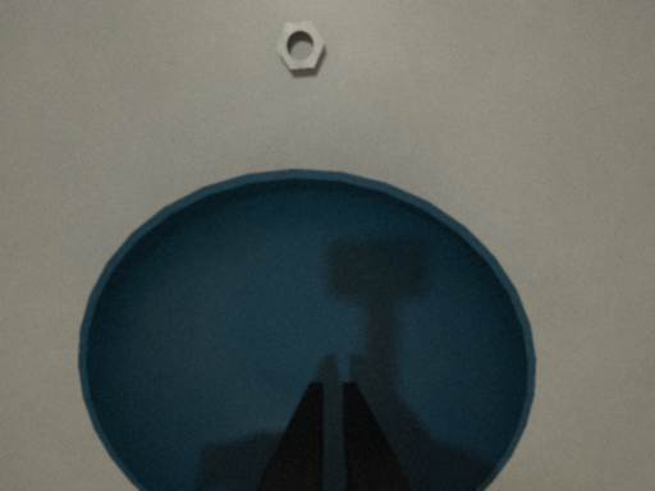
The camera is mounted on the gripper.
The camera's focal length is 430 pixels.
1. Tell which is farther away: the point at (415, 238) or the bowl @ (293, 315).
bowl @ (293, 315)
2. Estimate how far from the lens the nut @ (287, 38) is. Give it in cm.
16.1
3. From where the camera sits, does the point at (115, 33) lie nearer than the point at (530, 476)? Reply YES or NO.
YES
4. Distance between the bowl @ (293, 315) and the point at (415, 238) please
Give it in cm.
7.0
